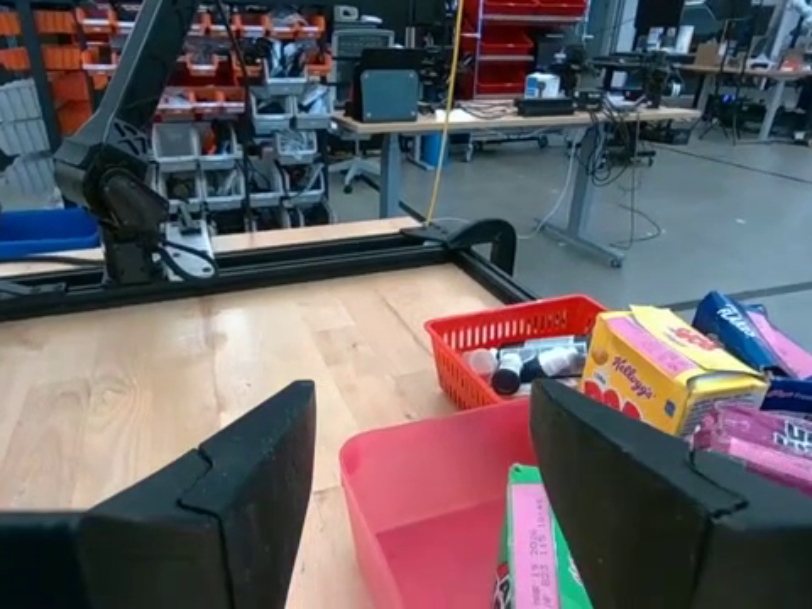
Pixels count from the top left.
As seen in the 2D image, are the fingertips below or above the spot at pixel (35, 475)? above
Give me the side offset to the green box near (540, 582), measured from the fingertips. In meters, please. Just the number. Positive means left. -0.037
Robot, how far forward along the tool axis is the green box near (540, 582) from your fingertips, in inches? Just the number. 0.7
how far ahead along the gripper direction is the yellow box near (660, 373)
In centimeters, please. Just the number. 12.3
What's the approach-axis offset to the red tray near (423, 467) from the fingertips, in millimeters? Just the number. 157
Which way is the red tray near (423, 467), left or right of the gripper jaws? right
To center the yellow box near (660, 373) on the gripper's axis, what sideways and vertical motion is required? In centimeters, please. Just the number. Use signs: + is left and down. -12.1, 5.8
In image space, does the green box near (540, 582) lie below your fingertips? yes
